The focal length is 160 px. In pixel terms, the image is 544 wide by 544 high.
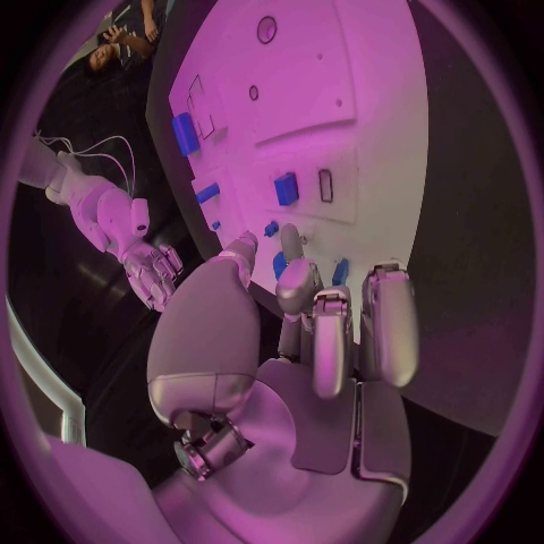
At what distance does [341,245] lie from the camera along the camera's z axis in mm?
148

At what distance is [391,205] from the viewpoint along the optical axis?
0.09 m

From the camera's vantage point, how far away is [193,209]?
407mm

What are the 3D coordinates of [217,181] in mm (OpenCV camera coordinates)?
(-94, -118, 223)

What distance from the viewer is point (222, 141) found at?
7.08 inches

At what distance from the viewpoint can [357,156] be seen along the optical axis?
0.311 ft

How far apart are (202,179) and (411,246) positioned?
317mm

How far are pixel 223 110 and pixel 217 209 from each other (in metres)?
0.15

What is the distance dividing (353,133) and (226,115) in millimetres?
156

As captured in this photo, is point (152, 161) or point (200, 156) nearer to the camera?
point (200, 156)

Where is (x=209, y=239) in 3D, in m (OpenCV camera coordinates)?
(-0.200, -0.081, 0.440)

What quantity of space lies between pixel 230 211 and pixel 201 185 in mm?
90

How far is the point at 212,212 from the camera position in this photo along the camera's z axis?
28.6 cm

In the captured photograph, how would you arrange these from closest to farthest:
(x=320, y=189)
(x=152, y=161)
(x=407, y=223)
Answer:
(x=407, y=223), (x=320, y=189), (x=152, y=161)

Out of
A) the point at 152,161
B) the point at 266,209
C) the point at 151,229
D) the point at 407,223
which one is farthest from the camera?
the point at 151,229

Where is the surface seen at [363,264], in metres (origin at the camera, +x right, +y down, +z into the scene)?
(0.090, -0.007, 0.140)

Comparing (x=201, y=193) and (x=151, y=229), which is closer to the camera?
(x=201, y=193)

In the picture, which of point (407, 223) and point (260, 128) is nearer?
point (407, 223)

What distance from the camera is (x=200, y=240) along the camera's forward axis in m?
0.52

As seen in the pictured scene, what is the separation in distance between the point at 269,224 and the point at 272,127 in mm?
99

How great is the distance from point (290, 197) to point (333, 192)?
4.1 cm

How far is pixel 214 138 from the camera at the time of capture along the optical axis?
0.19 meters

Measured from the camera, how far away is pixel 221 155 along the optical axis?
0.20 m
